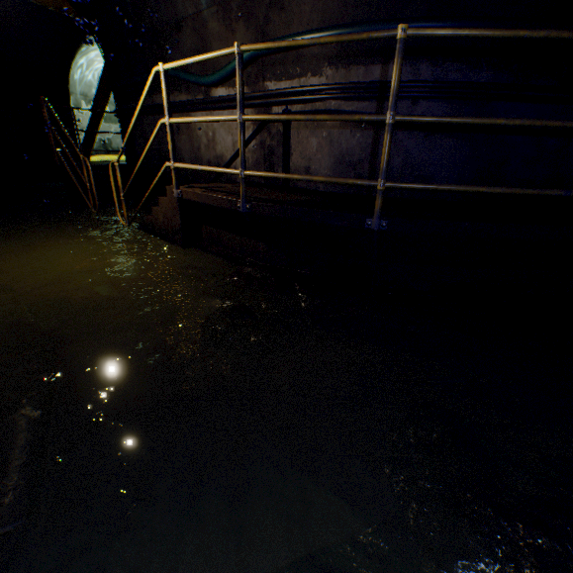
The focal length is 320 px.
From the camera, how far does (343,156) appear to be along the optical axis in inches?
151

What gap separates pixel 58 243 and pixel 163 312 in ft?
10.4

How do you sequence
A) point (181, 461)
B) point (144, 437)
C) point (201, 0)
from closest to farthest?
1. point (181, 461)
2. point (144, 437)
3. point (201, 0)

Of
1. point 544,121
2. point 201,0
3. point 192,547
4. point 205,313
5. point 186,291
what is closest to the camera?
point 192,547

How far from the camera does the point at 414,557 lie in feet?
3.92

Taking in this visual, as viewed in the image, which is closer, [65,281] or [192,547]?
[192,547]

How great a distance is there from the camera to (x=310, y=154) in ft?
13.4

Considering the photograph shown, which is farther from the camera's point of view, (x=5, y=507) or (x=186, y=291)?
(x=186, y=291)

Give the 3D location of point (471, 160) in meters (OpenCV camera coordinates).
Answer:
(2.07, -1.41, 3.47)

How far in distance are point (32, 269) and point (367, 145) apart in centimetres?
432

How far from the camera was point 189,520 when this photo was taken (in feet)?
4.48

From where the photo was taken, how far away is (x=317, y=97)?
370 cm

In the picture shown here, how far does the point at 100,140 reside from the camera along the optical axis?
15.3 meters

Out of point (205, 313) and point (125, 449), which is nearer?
point (125, 449)

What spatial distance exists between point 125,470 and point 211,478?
0.43 m

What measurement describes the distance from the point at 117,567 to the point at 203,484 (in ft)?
1.32

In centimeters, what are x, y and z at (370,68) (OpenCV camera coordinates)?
(91, -234, 338)

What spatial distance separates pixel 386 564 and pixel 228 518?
659 millimetres

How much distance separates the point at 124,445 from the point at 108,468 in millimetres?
131

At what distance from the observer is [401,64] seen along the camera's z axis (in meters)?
2.14

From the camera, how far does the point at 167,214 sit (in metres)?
4.23

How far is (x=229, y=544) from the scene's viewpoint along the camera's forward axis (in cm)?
128

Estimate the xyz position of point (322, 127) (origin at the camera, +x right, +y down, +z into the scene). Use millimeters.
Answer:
(439, -1941, 3850)
